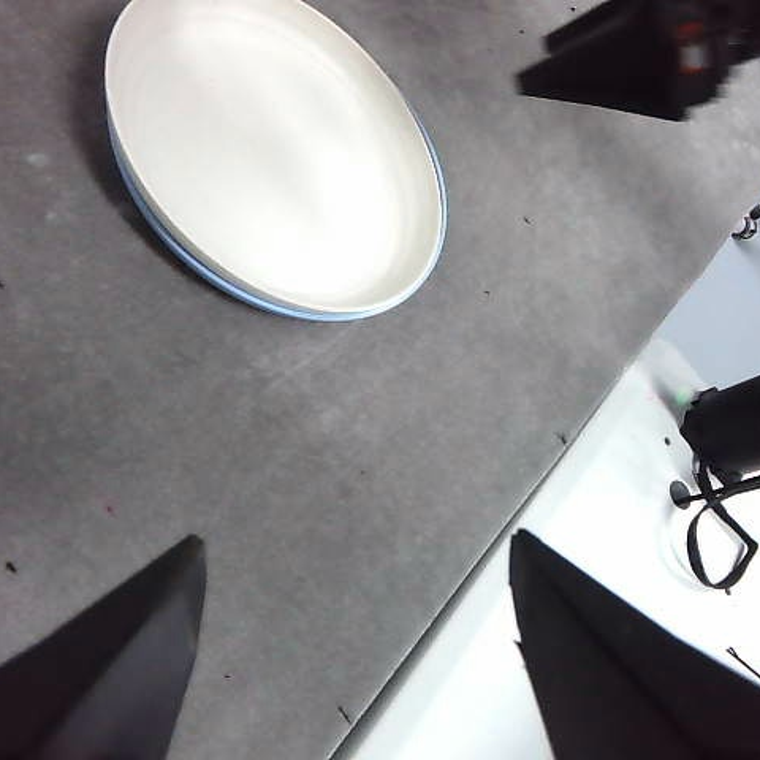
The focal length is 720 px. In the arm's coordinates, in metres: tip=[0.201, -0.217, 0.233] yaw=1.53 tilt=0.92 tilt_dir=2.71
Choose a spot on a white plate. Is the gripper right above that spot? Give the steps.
White plate: at (276, 151)
Going straight down, the gripper lands at: (132, 665)
Offset right in the image ≈ 0.040 m
Offset up in the image ≈ 0.278 m
Image right, in the arm's axes = (cos(yaw), sin(yaw)) = (cos(1.53), sin(1.53)) = (0.041, 0.999)
Image up, in the arm's axes = (-sin(yaw), cos(yaw)) = (-0.999, 0.041)
Move = offset right × image right + offset up × image up = 0.040 × (0.041, 0.999) + 0.278 × (-0.999, 0.041) = (-0.276, 0.051) m
New position = tip + move = (0.201, -0.217) + (-0.276, 0.051) = (-0.075, -0.166) m
Length of the move = √((-0.276)² + 0.051²) = 0.281 m
Lined up (within 0.02 m)? 0.281 ≥ 0.02, so no
